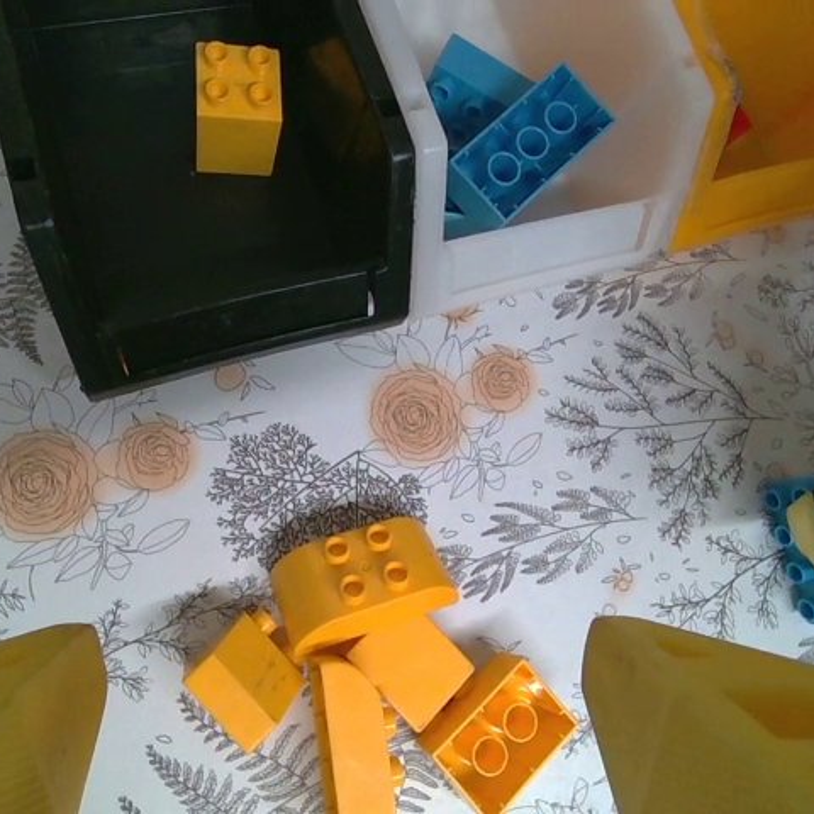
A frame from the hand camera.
Imagine someone sliding the yellow brick @ (241, 117) over to the white bin @ (609, 212). Right or left, in the image?
Answer: Right
The yellow brick @ (241, 117) is where the blue brick @ (557, 119) has to end up. Which way does it move, left or right?
Answer: Left
